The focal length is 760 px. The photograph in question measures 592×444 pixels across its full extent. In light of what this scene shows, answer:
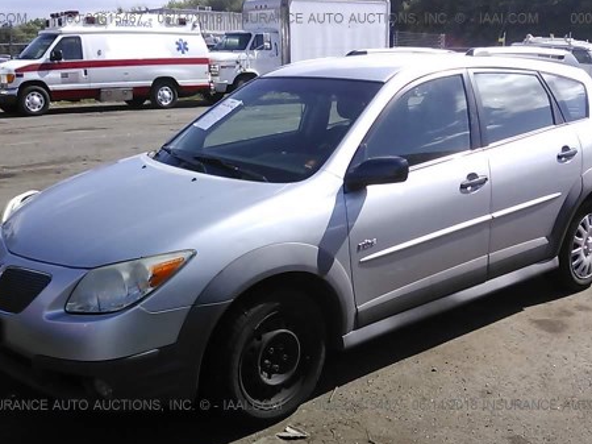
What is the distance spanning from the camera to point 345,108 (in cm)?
432

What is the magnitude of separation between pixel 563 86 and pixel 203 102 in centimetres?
2056

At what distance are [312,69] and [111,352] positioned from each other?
2436mm

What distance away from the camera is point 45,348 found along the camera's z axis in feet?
10.8

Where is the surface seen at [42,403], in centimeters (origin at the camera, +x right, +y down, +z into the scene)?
(-132, 95, 393)

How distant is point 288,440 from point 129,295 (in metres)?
1.08

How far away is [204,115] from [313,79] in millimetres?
785

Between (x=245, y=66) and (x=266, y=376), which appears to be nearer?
(x=266, y=376)

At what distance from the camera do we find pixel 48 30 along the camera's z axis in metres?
21.6

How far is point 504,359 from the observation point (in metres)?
4.55

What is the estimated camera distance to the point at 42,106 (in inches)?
807

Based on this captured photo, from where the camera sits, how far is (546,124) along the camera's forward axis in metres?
5.17

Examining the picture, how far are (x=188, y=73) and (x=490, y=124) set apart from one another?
62.4ft

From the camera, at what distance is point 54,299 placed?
3320mm

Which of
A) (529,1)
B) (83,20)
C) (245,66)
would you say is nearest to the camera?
(83,20)

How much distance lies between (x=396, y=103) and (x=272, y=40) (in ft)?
71.5

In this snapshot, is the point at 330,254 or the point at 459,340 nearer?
the point at 330,254

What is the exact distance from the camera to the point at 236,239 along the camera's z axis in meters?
3.47

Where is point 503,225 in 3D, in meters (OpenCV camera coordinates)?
(1.30, 0.02, 4.72)

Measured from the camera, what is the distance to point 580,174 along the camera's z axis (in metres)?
5.25

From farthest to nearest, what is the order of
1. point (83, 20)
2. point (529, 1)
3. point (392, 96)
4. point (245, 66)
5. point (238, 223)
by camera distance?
1. point (529, 1)
2. point (245, 66)
3. point (83, 20)
4. point (392, 96)
5. point (238, 223)

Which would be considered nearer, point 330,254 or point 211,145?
point 330,254

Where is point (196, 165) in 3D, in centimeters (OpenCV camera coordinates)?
(-57, -32, 434)
